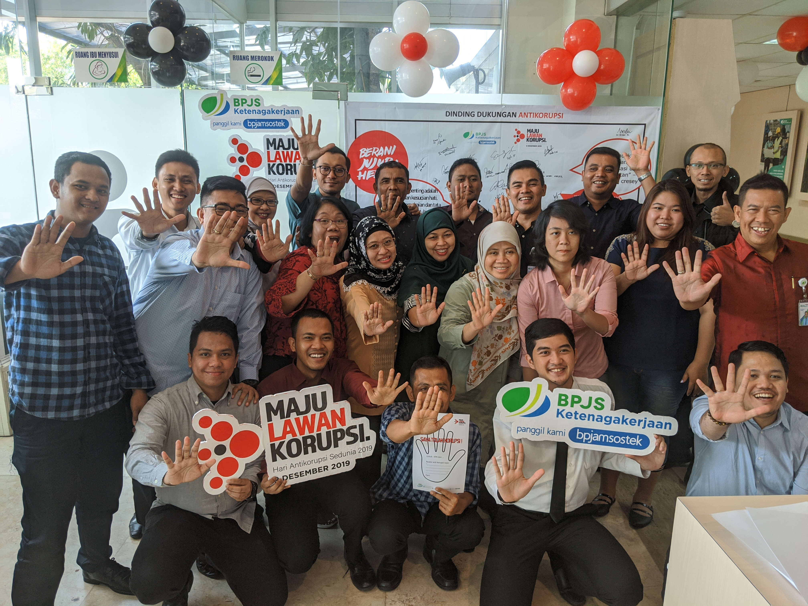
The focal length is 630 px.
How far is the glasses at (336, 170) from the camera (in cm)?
303.8
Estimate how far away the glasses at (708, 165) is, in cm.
293.2
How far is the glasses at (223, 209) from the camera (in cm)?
228.0
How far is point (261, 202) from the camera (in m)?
2.873
